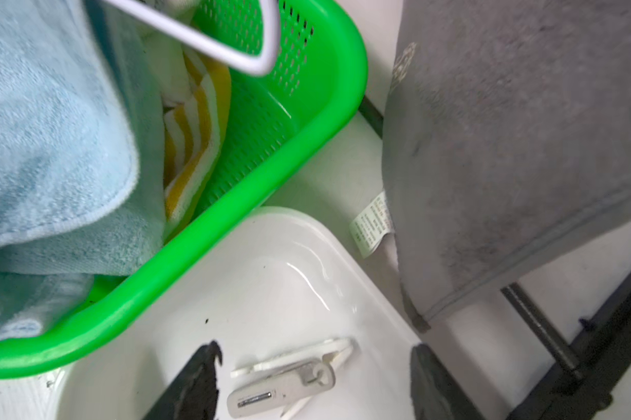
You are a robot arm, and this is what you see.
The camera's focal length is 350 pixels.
What lateral direction should the gripper take to retreat from the tray at (x=249, y=275)?
Answer: right
To land on the grey pin at (x=281, y=388), should the tray at (x=249, y=275) move up or down on screen?
Answer: down
Is the end effector positioned to the left of the grey pin at (x=281, y=388)?
Answer: no
